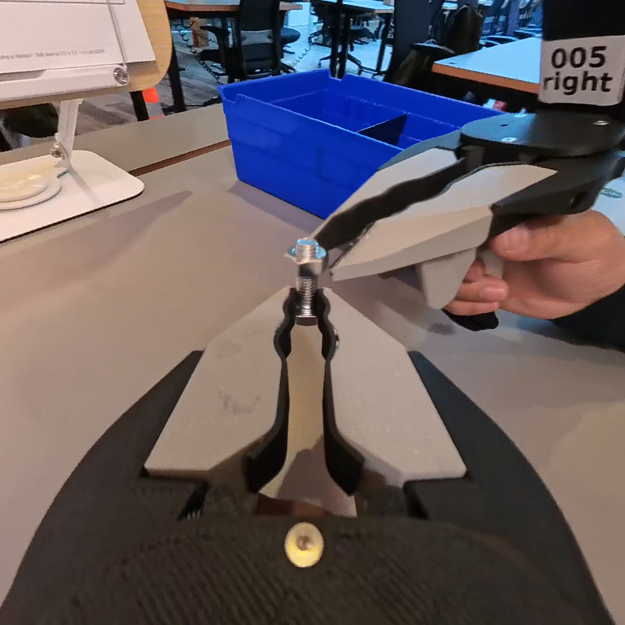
From where this photo was taken, how far away is the blue plastic bin at x=297, y=155 (centimeters)? Roughly is fine.

~35 cm

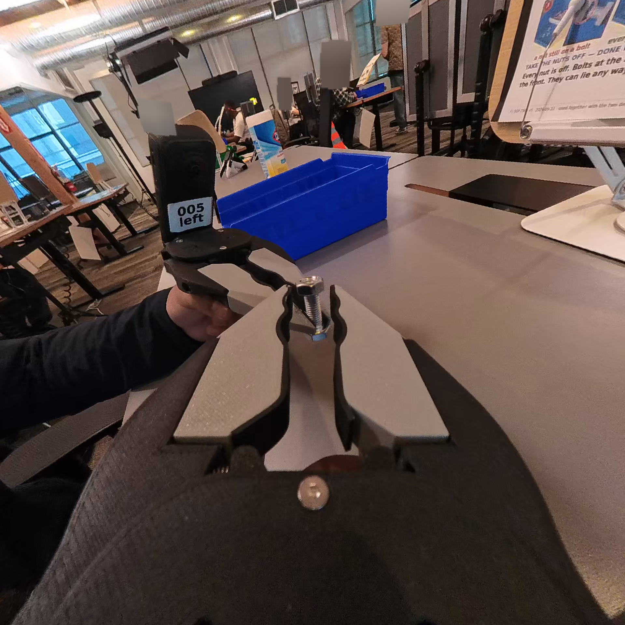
From where this photo was taken, how far away is the nut at x=319, y=337 (centimeters)? Roughly is fine.

~17 cm

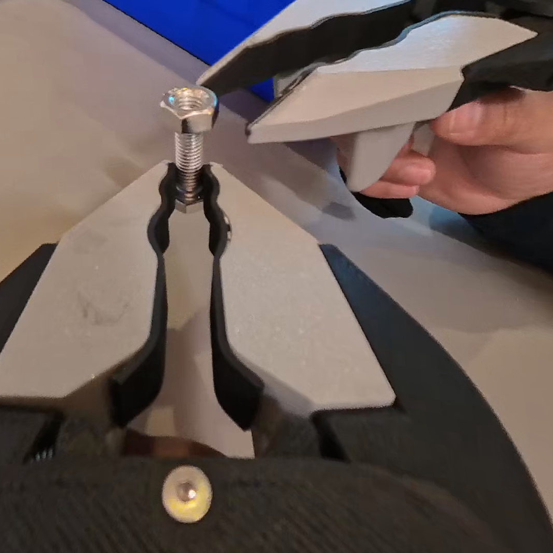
From where this photo was taken, how far away is point x=272, y=217 (centimeters)? Roughly is fine.

~11 cm

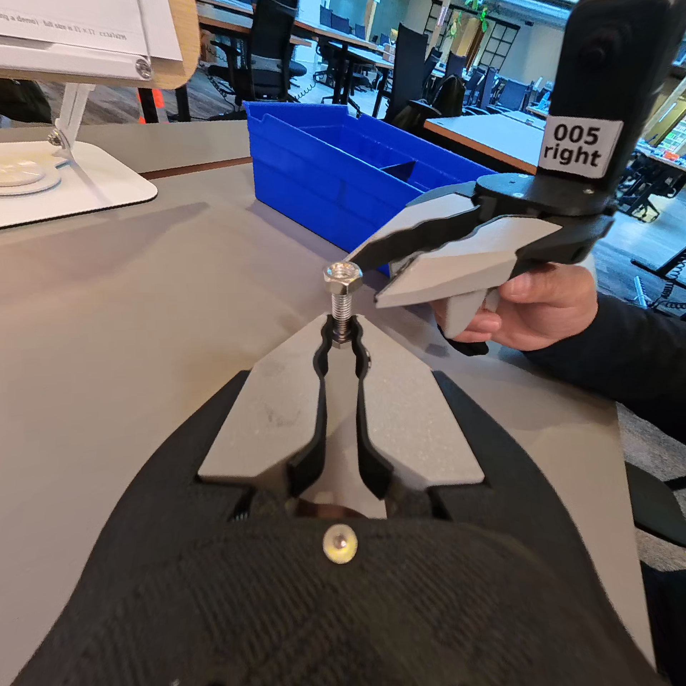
From where this photo was taken, how far away is the grey table at x=148, y=315 (centimeters)? Roughly is fine.

~22 cm

